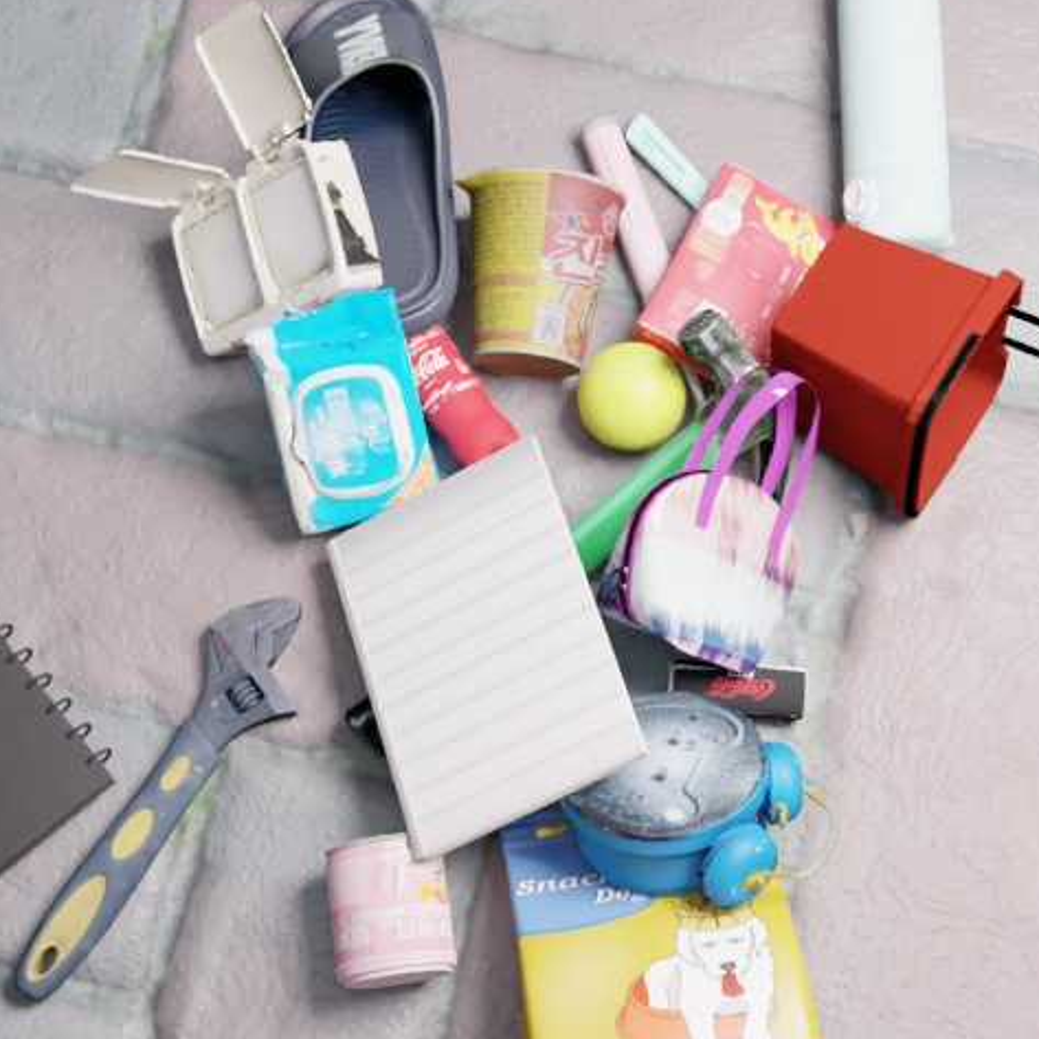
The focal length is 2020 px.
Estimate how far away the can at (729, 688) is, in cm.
118.6
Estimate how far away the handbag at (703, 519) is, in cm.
115.5
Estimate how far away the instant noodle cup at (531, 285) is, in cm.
123.1
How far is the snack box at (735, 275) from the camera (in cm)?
124.7
